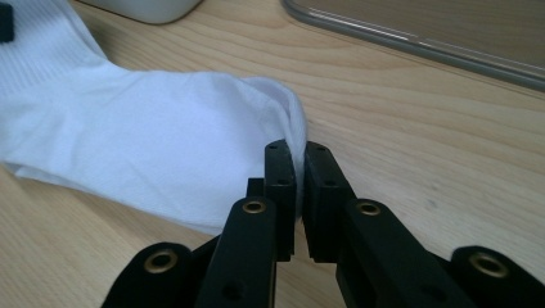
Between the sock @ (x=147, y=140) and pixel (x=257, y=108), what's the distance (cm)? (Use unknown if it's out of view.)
7.0
